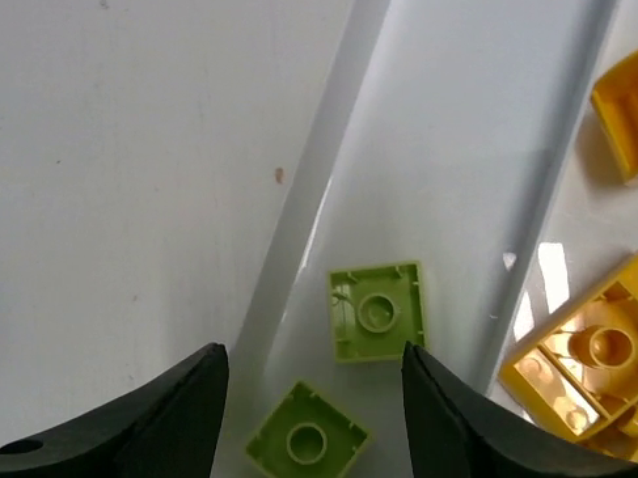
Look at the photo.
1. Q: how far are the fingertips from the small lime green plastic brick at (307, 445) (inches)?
1.7 inches.
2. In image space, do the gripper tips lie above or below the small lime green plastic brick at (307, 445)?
Above.
